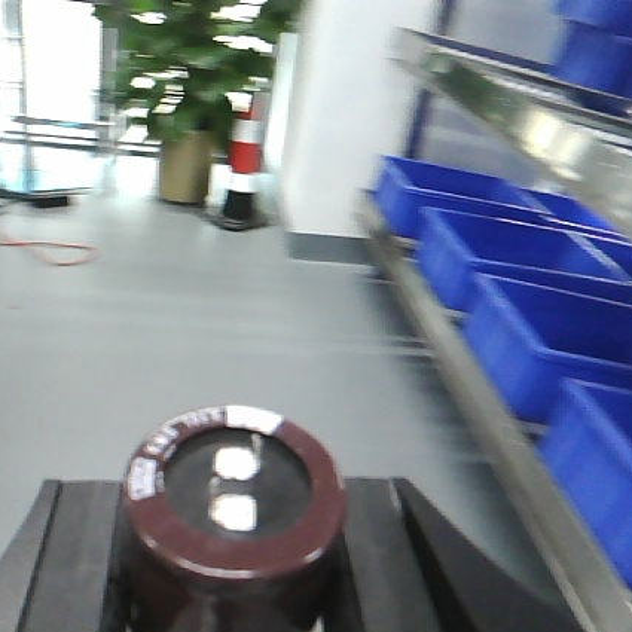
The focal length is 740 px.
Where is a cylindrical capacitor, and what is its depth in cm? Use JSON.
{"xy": [235, 501], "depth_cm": 10.7}
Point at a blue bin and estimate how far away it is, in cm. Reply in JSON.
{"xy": [454, 266], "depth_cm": 180.3}
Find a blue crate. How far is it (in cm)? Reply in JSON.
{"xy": [619, 449], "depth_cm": 115.9}
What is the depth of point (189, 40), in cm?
274.9
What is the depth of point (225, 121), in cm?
286.5
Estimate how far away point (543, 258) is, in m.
2.06
